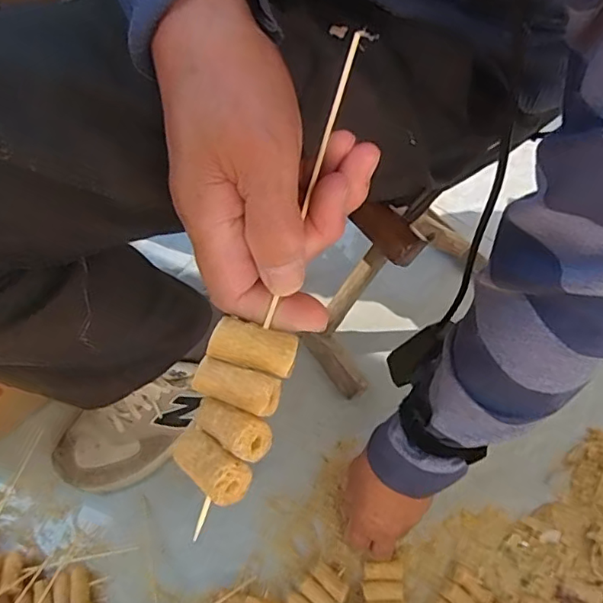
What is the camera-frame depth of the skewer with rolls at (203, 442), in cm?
24.2
